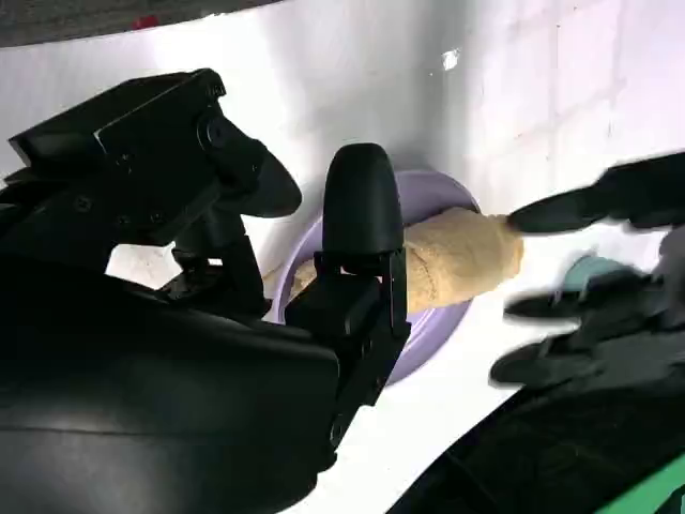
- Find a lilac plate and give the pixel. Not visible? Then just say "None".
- (428,343)
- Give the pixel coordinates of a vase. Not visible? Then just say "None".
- None
